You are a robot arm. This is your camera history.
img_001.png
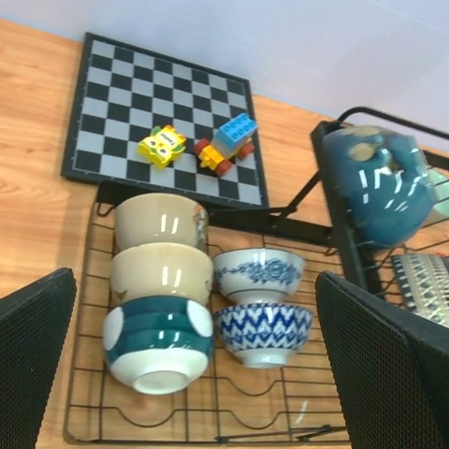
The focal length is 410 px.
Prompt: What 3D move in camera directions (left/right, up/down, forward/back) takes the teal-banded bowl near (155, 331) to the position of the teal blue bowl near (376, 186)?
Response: Right: 17.9 centimeters, up: 12.7 centimeters, back: 4.8 centimeters.

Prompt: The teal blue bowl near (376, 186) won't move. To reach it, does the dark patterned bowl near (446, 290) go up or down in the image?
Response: Up.

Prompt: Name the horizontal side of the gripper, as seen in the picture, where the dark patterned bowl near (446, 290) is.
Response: Right.

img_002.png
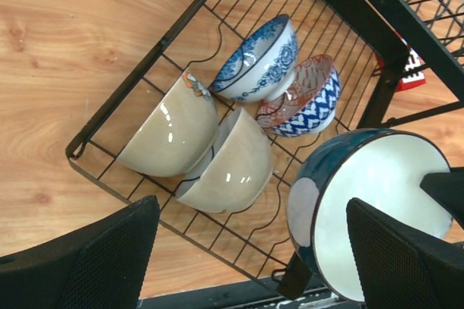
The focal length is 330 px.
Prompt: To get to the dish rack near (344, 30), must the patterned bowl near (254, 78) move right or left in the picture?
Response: Right.

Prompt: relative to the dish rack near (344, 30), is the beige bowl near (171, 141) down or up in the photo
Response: Down.

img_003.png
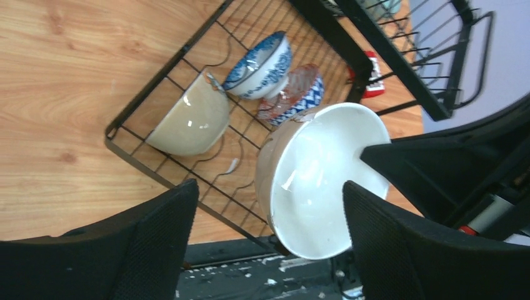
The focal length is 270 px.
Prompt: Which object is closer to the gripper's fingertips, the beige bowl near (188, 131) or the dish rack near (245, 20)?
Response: The beige bowl.

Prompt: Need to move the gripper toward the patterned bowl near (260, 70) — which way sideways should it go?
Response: Left.

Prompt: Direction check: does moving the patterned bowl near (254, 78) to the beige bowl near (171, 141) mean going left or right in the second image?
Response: Left.

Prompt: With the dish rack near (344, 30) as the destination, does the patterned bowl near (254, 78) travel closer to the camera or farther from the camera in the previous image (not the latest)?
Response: Farther.

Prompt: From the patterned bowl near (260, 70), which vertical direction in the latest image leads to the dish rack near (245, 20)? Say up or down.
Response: Up.

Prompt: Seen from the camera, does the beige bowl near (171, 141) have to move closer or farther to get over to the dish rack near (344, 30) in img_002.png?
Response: Farther.

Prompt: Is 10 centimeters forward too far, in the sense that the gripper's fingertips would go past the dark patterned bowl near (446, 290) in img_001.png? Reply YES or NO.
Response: YES.

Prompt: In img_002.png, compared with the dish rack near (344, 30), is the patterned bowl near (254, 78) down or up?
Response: Down.

